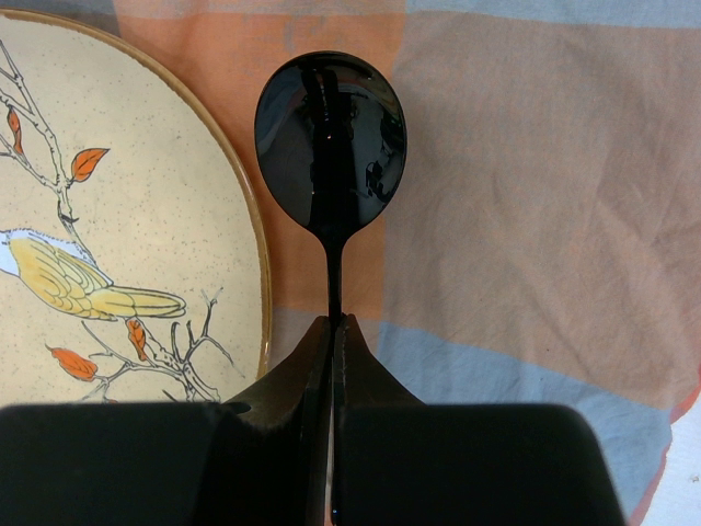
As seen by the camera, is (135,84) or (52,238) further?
(52,238)

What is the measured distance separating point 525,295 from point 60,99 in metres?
0.186

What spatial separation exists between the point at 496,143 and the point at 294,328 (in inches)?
3.99

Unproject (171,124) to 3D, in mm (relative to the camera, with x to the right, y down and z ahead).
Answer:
(-65, -51, 154)

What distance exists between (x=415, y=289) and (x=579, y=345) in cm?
5.8

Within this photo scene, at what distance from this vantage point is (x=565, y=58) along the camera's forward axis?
0.118 m

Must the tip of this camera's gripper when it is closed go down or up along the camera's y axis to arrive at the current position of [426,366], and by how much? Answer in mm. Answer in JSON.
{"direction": "down", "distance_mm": 19}

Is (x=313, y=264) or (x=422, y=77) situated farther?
(x=313, y=264)

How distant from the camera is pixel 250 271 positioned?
16.7 cm

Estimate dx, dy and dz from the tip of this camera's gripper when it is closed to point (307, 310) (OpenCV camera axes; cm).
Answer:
(-1.3, -0.2, 2.1)

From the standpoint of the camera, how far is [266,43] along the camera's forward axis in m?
0.136

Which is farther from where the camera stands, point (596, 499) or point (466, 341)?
point (466, 341)

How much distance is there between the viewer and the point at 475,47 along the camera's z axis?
12.2cm

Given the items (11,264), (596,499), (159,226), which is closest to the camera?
(596,499)

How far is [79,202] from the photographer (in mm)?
182

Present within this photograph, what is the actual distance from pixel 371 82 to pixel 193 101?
6.7cm

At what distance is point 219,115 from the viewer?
14.8 centimetres

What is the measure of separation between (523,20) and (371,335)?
115 mm

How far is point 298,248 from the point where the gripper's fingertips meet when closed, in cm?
3.3

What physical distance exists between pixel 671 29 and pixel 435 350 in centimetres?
11.8

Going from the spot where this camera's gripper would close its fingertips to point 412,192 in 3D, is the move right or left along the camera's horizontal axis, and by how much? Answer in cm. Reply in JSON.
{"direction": "right", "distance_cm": 2.5}

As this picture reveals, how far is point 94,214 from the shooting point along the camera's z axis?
0.182 metres

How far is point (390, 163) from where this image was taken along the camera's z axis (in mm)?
118

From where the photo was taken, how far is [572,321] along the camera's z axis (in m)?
0.141

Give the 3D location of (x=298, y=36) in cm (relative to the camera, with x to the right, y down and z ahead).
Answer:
(-1.7, -7.1, 13.3)

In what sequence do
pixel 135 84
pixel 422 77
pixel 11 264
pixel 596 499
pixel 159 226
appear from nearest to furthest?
pixel 596 499 < pixel 422 77 < pixel 135 84 < pixel 159 226 < pixel 11 264

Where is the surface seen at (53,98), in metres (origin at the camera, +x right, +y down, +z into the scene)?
(-0.115, -0.065, 0.165)
